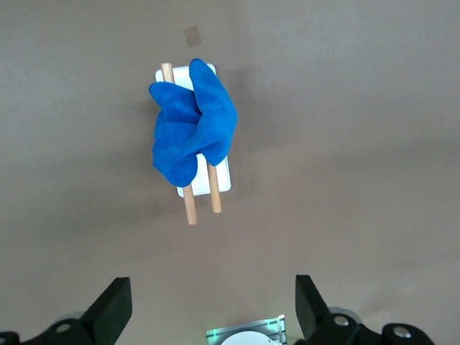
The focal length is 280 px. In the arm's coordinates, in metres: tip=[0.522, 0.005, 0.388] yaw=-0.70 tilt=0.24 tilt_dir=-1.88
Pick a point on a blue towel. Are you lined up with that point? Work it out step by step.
Blue towel: at (202, 129)
Where the gripper would land: (207, 147)
Error right in the image ≈ -0.006 m
Error up in the image ≈ 0.059 m
Image right, in the arm's axes = (cos(yaw), sin(yaw)) = (cos(-0.70), sin(-0.70)) = (0.765, -0.644)
Image up, in the arm's axes = (-sin(yaw), cos(yaw)) = (0.644, 0.765)
Move = error right × image right + error up × image up = -0.006 × (0.765, -0.644) + 0.059 × (0.644, 0.765) = (0.033, 0.049) m
Target = tip + move = (0.522, 0.005) + (0.033, 0.049) = (0.555, 0.054) m
Length of the move = √(0.033² + 0.049²) = 0.059 m
Lined up (within 0.02 m)? 0.059 ≥ 0.02, so no
